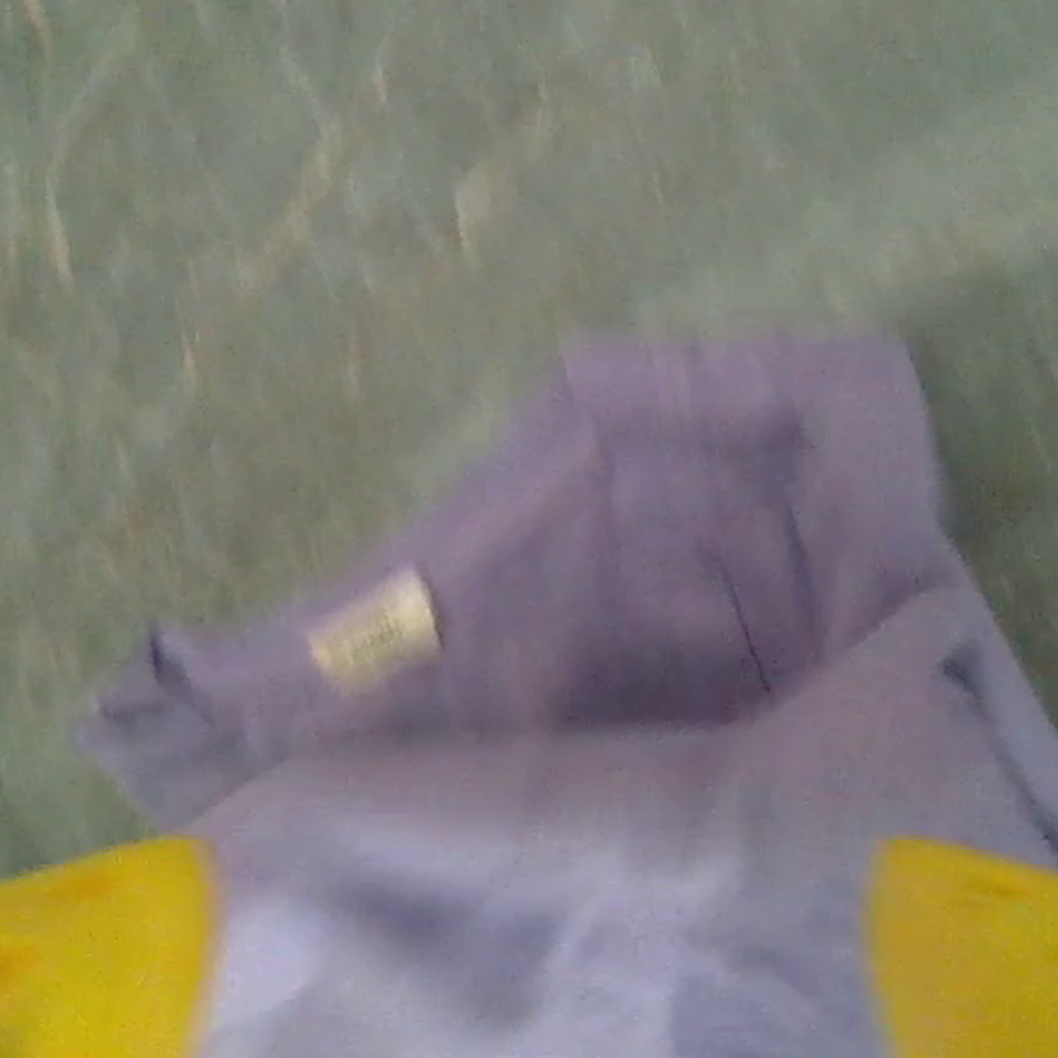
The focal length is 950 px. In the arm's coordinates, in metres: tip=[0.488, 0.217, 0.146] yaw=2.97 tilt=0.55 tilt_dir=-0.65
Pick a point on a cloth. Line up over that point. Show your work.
Cloth: pixel (703, 642)
Where the gripper would land: (814, 589)
Error right in the image ≈ -0.023 m
Error up in the image ≈ -0.015 m
Image right, in the arm's axes = (cos(yaw), sin(yaw)) = (cos(2.97), sin(2.97)) = (-0.985, 0.171)
Image up, in the arm's axes = (-sin(yaw), cos(yaw)) = (-0.171, -0.985)
Move = error right * image right + error up * image up = -0.023 * (-0.985, 0.171) + (-0.015) * (-0.171, -0.985) = (0.025, 0.011) m
Target = tip + move = (0.488, 0.217) + (0.025, 0.011) = (0.513, 0.228) m
Distance to move = sqrt(0.025^2 + 0.011^2) = 0.027 m
Lined up before moving (within 0.02 m)? 0.027 >= 0.02, so no
